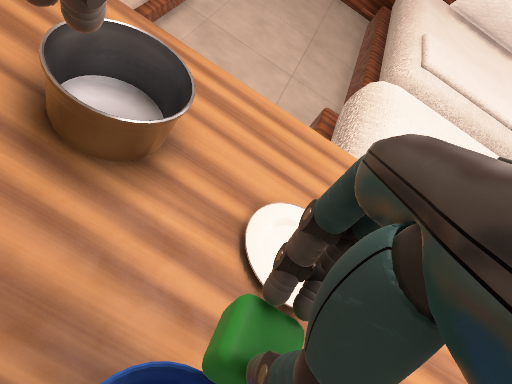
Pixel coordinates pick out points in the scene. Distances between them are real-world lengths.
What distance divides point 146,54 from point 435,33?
2.139 m

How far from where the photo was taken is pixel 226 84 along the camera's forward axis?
51.5 centimetres

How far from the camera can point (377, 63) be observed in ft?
7.261

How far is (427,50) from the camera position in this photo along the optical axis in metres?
1.816

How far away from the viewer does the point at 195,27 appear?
6.648ft

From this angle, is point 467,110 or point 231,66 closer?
point 467,110

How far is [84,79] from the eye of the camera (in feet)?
1.307

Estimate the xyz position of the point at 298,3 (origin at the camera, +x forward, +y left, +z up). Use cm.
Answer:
(284.1, -30.8, 136.5)

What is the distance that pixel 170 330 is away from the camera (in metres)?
0.300

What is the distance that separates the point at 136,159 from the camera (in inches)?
14.81

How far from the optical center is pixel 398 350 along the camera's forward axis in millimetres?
86

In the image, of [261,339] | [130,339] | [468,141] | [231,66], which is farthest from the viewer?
[231,66]

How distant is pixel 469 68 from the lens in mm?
1952

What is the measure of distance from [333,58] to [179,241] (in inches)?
97.84

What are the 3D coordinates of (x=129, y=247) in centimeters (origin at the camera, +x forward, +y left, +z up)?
(32.3, 10.4, -4.6)

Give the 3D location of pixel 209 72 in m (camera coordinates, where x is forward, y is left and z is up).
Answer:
(0.513, 0.061, 0.156)

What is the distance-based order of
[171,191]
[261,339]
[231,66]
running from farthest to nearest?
[231,66]
[171,191]
[261,339]

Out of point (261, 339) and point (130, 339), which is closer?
point (261, 339)

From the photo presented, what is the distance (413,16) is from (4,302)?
8.081 feet

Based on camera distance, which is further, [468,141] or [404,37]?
[404,37]

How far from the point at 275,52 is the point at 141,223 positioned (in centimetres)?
210.9

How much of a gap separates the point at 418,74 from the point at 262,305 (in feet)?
5.922

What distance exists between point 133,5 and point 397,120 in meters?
1.214
